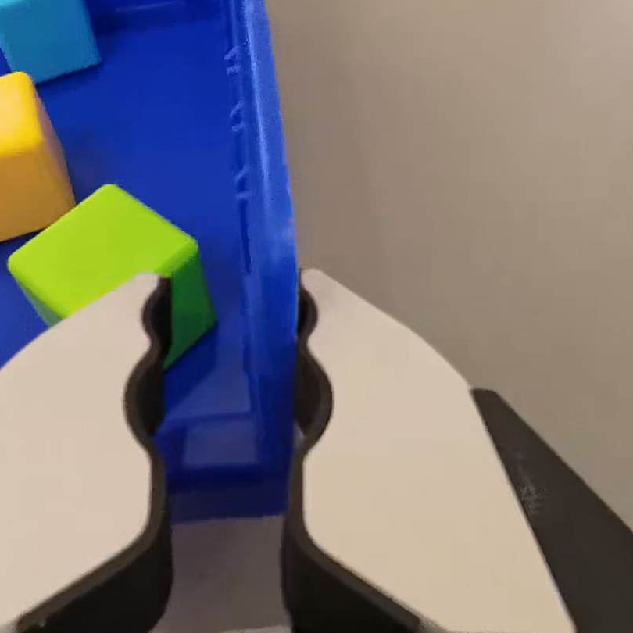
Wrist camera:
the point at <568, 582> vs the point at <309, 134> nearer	The point at <568, 582>
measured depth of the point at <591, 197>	9.3 inches
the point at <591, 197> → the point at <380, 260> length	3.0 inches
